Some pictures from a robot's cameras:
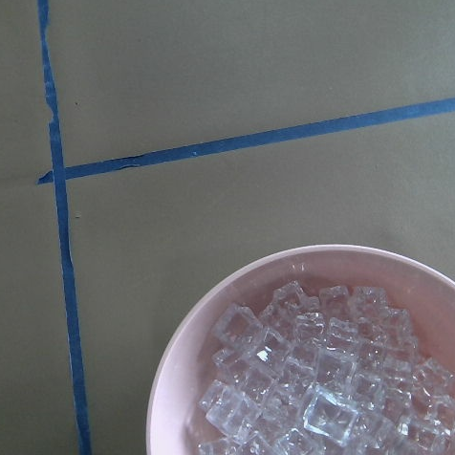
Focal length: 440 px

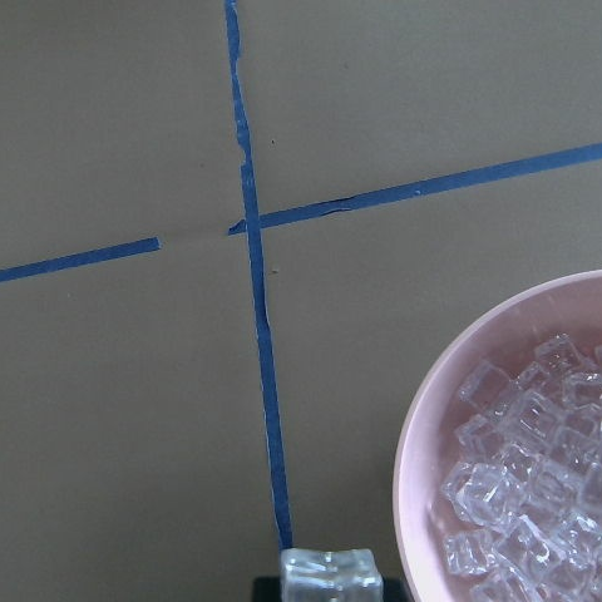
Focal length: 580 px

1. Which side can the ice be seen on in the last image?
right
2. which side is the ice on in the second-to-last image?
right
